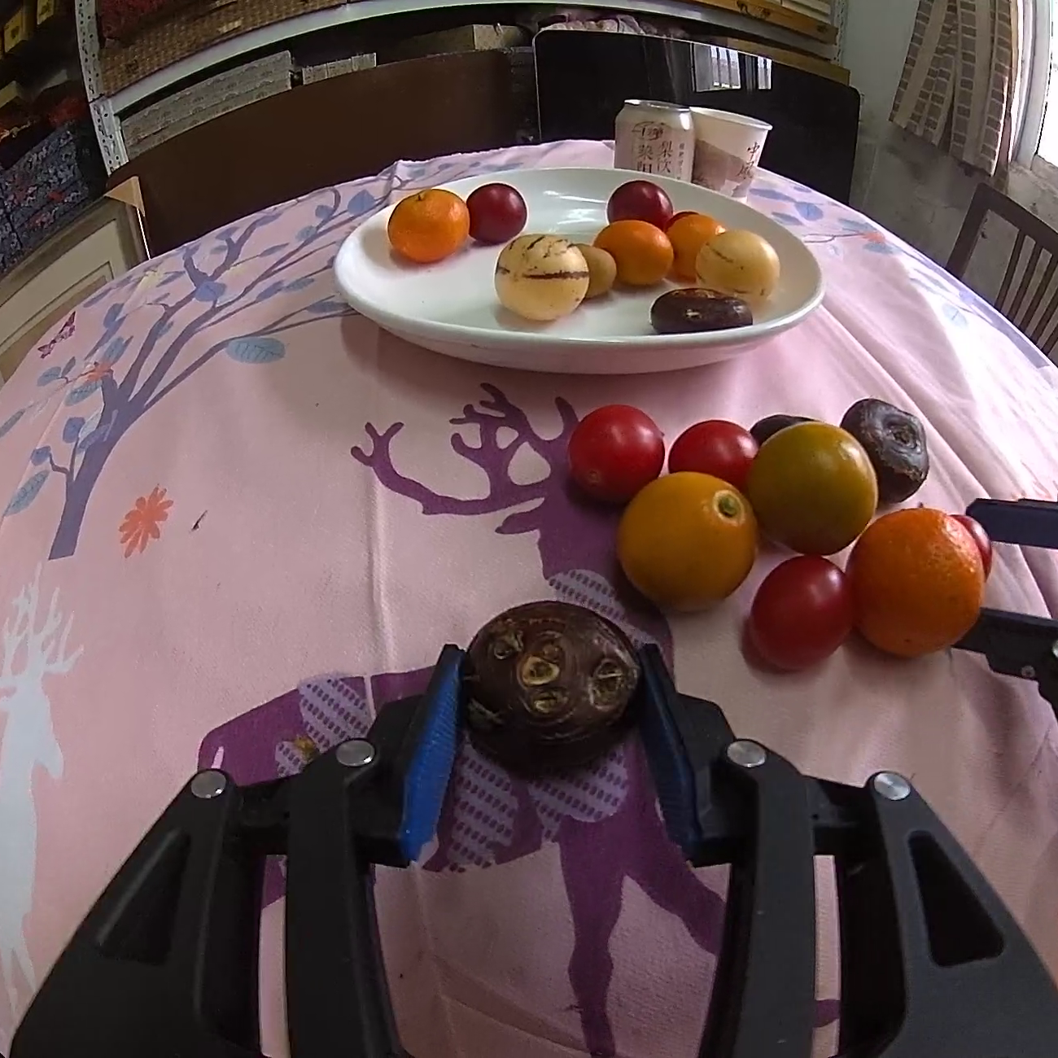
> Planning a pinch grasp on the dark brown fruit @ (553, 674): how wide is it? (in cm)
That'd be about 3.9 cm.
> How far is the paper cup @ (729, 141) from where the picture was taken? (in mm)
It's roughly 289 mm from the lens.
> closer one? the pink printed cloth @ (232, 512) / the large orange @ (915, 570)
That's the large orange.
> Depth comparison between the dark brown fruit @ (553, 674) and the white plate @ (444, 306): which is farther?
The white plate is more distant.
